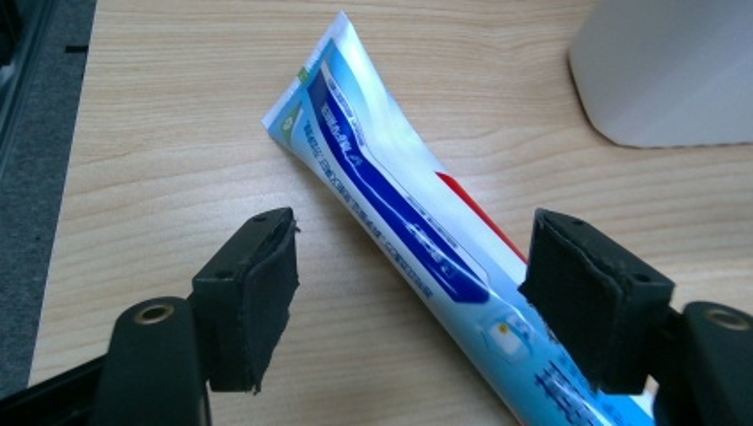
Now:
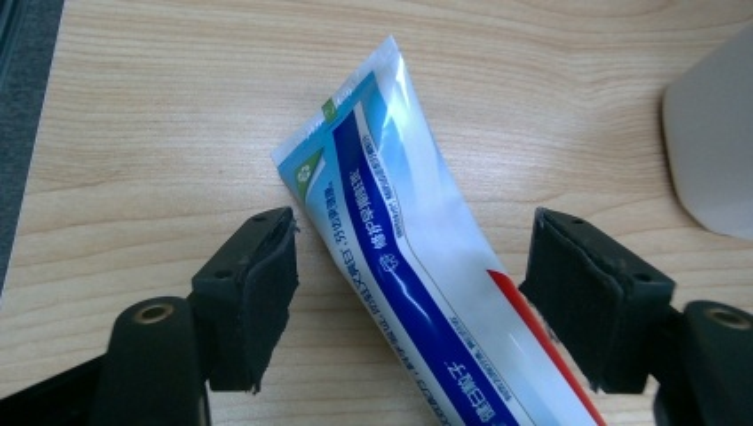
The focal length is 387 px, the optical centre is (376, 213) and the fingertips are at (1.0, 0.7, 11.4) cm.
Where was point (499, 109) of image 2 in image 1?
[440, 73]
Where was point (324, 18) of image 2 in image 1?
[294, 22]
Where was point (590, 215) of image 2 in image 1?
[523, 143]
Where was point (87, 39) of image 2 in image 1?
[112, 53]
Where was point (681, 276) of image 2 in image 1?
[603, 183]
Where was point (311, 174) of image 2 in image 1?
[293, 121]
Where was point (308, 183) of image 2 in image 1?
[291, 128]
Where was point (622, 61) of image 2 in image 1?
[533, 31]
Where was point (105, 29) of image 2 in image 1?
[125, 45]
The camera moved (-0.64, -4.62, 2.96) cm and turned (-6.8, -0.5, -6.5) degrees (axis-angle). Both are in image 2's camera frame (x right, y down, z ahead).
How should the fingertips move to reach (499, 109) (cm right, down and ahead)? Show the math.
Same point in image 1: (440, 73)
Lens distortion: small
With the camera's turn undone = (440, 73) rotated by (6.8, 0.5, 6.5) degrees = (466, 27)
Shift in y = 27 - 109 = -82 px
Pixels from centre = 27 - 213 = -186 px
Depth = (focal length · move down - pixels from centre · move ahead) / shift = (387 · (-4.62) - (-186) · 2.96) / (-82) = (-1787.94 - (-550.56)) / (-82) = -1237.38 / (-82) = 15.1 cm
Right of the camera = (x - centre x) · depth / focal length = (499 - 376) · 15.1 / 387 = 4.8 cm
Down from the camera = (y - centre y) · depth / focal length = (109 - 213) · 15.1 / 387 = -4.1 cm
Offset = (right, down, depth) - fingertips = (4.8, -4.1, 15.1) - (1.0, 0.7, 11.4) = (3.8, -4.8, 3.7) cm
Would the fingertips close on that exact spot? no
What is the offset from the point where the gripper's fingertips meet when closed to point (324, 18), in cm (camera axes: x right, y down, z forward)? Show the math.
Same point in image 1: (294, 22)
Lens distortion: small
With the camera's turn undone = (294, 22) rotated by (6.8, 0.5, 6.5) degrees = (318, -47)
Shift in y = -47 - 18 = -65 px
Pixels from centre = -47 - 213 = -260 px
Depth = (focal length · move down - pixels from centre · move ahead) / shift = (387 · (-4.62) - (-260) · 2.96) / (-65) = (-1787.94 - (-769.6)) / (-65) = -1018.34 / (-65) = 15.7 cm
Right of the camera = (x - centre x) · depth / focal length = (324 - 376) · 15.7 / 387 = -2.1 cm
Down from the camera = (y - centre y) · depth / focal length = (18 - 213) · 15.7 / 387 = -7.9 cm
Offset = (right, down, depth) - fingertips = (-2.1, -7.9, 15.7) - (1.0, 0.7, 11.4) = (-3.1, -8.6, 4.3) cm
Would the fingertips close on that exact spot? no
